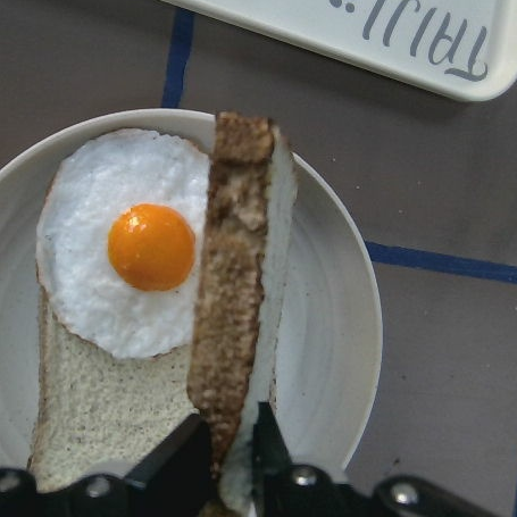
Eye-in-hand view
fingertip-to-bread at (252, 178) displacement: right: 1 cm, up: 8 cm, back: 2 cm
